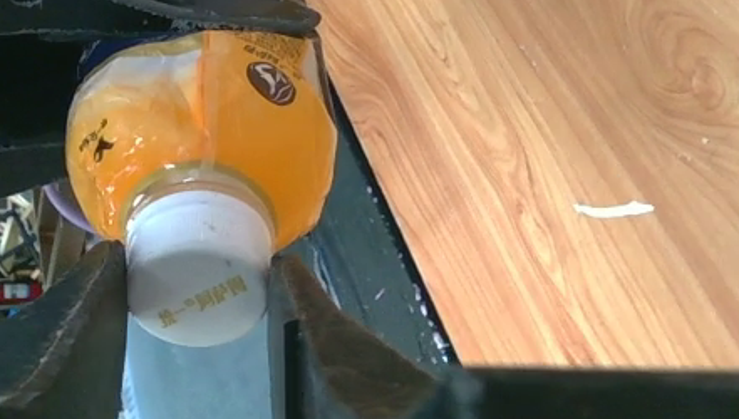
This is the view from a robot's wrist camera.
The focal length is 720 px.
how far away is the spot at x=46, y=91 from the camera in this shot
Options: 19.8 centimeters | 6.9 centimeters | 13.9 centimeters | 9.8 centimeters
19.8 centimeters
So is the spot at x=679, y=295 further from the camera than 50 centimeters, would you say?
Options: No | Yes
No
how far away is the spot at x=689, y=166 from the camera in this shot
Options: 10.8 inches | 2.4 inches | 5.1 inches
10.8 inches
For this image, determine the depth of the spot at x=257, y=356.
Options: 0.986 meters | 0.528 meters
0.528 meters
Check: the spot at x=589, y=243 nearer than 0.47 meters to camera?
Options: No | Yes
Yes
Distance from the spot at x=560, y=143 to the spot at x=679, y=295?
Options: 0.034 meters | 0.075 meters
0.075 meters
